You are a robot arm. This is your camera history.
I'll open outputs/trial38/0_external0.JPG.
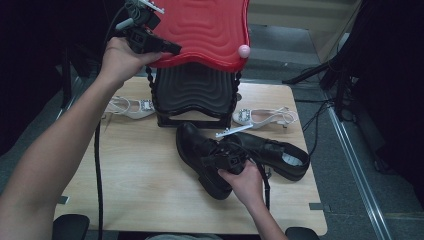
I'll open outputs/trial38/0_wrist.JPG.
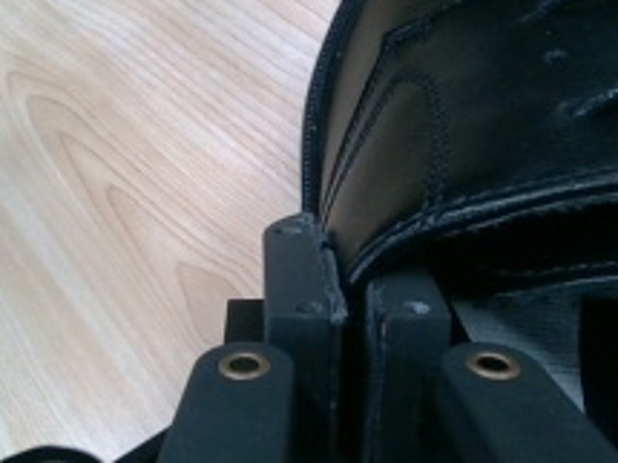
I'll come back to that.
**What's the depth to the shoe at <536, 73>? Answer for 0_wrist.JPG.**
96 mm

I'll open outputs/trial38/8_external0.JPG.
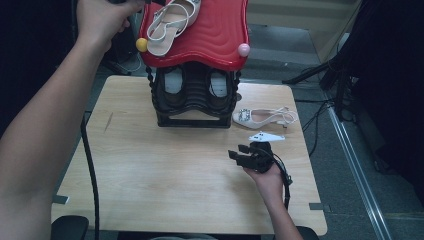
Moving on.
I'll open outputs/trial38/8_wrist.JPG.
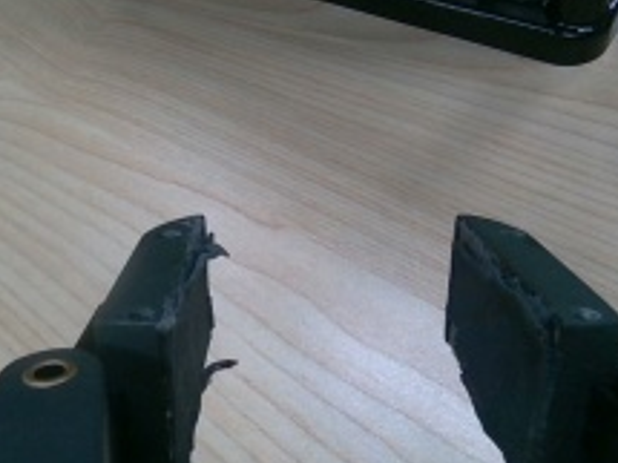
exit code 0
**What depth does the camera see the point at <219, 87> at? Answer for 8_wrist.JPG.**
236 mm

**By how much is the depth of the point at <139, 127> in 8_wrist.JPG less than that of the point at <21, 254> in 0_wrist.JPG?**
56 mm

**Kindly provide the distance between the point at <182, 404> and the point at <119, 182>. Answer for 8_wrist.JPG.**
158 mm

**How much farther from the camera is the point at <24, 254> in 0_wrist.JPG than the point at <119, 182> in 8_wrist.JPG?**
68 mm

